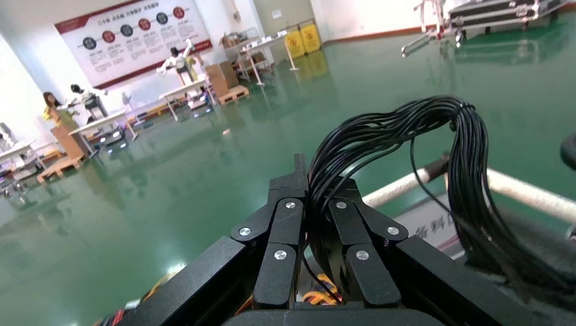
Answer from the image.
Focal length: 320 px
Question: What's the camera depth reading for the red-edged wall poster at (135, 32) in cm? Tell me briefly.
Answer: 918 centimetres from the camera.

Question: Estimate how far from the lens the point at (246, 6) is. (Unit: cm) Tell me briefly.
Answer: 1012 centimetres, roughly.

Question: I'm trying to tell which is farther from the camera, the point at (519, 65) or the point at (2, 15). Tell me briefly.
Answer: Farther: the point at (2, 15)

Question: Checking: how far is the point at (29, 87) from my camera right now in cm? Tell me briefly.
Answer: Depth: 781 centimetres.

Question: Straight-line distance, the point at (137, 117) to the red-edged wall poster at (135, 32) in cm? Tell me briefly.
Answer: 250 centimetres

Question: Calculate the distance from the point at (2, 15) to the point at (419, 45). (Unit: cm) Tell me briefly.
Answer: 1015 centimetres or so.

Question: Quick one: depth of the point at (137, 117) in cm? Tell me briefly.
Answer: The depth is 930 centimetres.

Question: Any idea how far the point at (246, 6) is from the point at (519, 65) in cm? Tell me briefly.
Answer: 814 centimetres or so.

